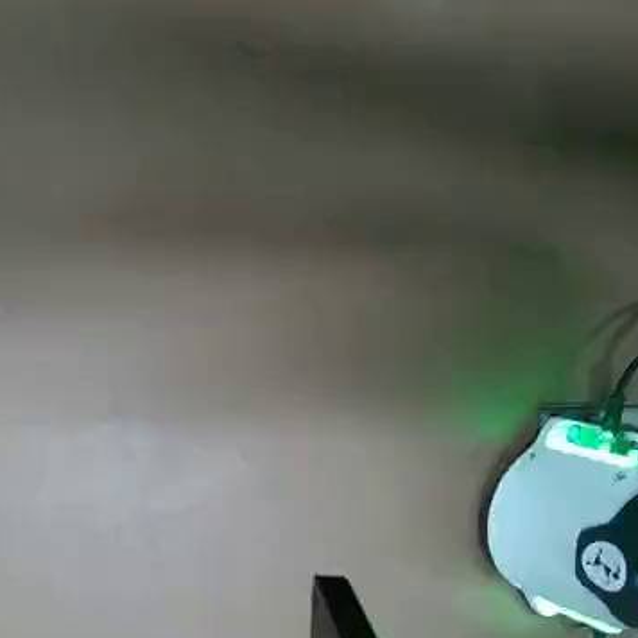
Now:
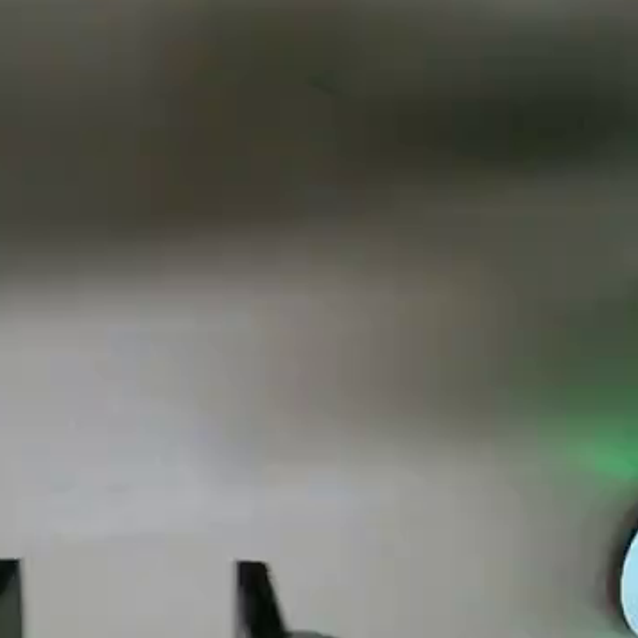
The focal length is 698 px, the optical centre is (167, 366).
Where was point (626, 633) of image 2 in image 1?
[492, 570]
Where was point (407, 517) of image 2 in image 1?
[300, 441]
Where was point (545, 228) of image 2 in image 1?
[428, 198]
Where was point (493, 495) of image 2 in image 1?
[378, 431]
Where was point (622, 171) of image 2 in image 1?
[494, 158]
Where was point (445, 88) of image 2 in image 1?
[345, 68]
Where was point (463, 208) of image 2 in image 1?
[358, 171]
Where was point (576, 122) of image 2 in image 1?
[455, 112]
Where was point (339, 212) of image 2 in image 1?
[251, 159]
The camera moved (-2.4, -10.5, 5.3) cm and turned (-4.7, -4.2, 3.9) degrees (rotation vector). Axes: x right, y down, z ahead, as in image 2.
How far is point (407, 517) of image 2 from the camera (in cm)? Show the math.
Match in image 1: (300, 441)
Lens distortion: small
Without the rotation = (300, 441) rotated by (4.7, 4.2, -3.9) degrees = (356, 373)
Disparity in y = 373 − 517 = -144 px
Pixels from centre = 373 − 366 = 7 px
Depth = (focal length × move down − pixels from centre × move ahead) / disparity = (698 × (-10.5) − 7 × 5.3) / (-144) = (-7329 − 37.1) / (-144) = -7366.1 / (-144) = 51.2 cm
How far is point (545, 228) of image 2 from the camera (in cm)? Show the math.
Match in image 1: (428, 198)
Lens distortion: small
Without the rotation = (428, 198) rotated by (4.7, 4.2, -3.9) degrees = (481, 109)
Disparity in y = 109 − 228 = -119 px
Pixels from centre = 109 − 366 = -257 px
Depth = (focal length × move down − pixels from centre × move ahead) / disparity = (698 × (-10.5) − (-257) × 5.3) / (-119) = (-7329 − (-1362.1)) / (-119) = -5966.9 / (-119) = 50.1 cm
